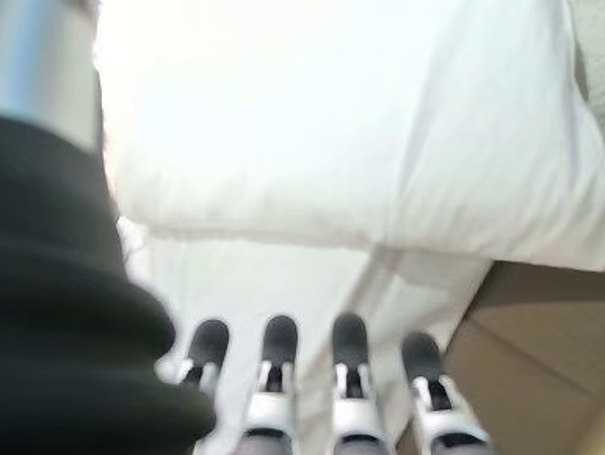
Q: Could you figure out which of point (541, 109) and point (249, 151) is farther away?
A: That's point (249, 151).
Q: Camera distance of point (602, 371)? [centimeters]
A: I'd say 46.0 cm.
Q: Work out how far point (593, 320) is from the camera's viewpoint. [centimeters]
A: Around 48.2 cm.
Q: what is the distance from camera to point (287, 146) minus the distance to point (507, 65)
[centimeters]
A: 17.0 cm farther.
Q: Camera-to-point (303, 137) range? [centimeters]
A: The depth is 60.3 cm.
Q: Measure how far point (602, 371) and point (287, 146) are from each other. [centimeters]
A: Close to 43.3 cm.
